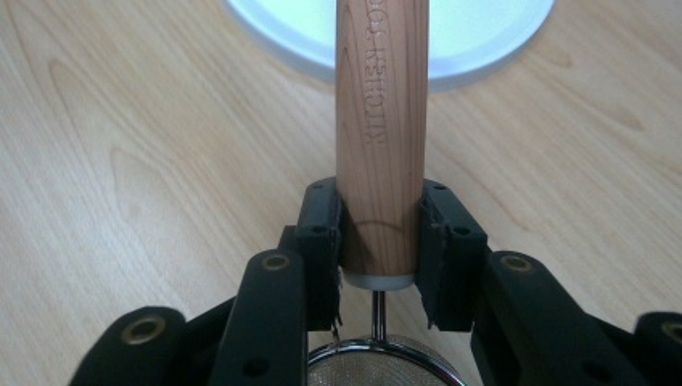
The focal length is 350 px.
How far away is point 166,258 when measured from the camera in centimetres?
14.8

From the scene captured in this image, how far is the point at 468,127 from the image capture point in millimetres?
181

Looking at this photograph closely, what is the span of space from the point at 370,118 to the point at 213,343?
2.38 inches

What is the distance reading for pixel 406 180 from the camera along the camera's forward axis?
9.0cm

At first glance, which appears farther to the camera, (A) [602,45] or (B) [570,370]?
(A) [602,45]

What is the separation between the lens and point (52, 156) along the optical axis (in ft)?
0.511

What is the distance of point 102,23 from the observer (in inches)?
7.02

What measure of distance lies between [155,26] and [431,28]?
0.477 ft

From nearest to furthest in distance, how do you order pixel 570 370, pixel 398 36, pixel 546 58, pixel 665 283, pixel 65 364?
pixel 570 370 < pixel 398 36 < pixel 65 364 < pixel 665 283 < pixel 546 58

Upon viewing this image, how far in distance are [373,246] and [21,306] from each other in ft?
0.478

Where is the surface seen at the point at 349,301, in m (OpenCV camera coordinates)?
(0.004, 0.047, 0.149)

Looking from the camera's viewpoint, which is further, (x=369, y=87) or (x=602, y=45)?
(x=602, y=45)

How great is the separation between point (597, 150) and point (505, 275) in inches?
6.36

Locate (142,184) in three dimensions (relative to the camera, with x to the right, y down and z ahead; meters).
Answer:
(-0.089, -0.004, 0.156)

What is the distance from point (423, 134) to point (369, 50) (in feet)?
0.085

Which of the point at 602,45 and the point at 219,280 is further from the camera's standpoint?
the point at 602,45

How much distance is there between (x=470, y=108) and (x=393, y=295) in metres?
0.105

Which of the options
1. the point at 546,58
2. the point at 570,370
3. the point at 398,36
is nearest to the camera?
the point at 570,370

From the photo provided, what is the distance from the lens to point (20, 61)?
168mm

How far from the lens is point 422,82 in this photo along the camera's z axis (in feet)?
0.291

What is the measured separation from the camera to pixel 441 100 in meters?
0.184

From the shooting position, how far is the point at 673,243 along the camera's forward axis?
172 mm

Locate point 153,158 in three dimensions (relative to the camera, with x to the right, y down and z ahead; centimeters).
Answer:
(-8.6, -1.6, 16.0)
